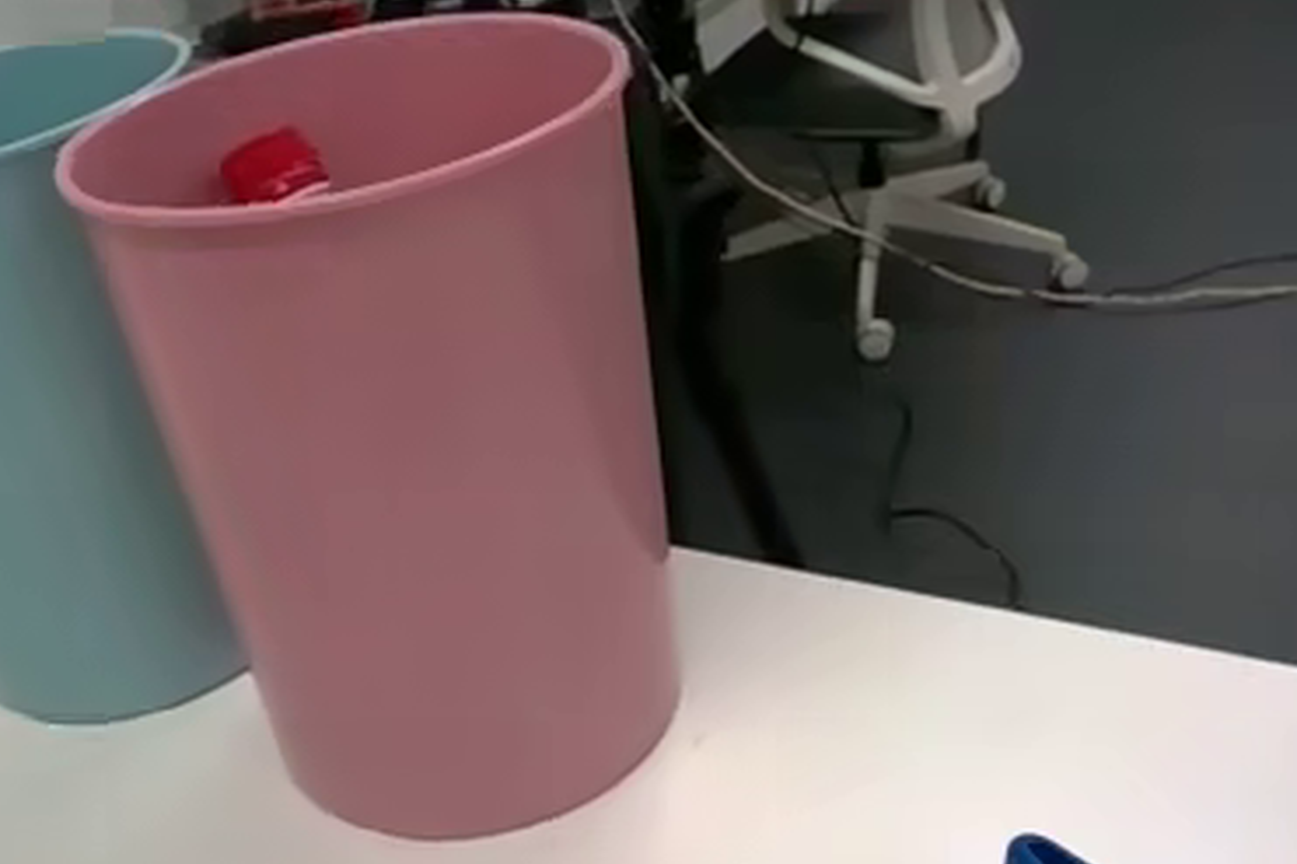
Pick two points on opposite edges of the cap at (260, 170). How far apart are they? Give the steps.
Real span ≈ 3.3 cm
Endpoints: (220, 181), (315, 157)
Span in the image = √((315 − 220)² + (181 − 157)²) = 98 px
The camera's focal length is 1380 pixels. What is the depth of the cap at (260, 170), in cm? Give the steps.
Depth = focal length × real span / span in the image = 1380 × 3.3 / 98 = 46.5 cm
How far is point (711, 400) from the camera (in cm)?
127.2
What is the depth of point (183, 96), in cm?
44.0
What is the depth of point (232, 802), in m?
0.477
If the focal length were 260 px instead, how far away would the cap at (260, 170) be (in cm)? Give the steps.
Depth = focal length × real span / span in the image = 260 × 3.3 / 98 = 8.8 cm
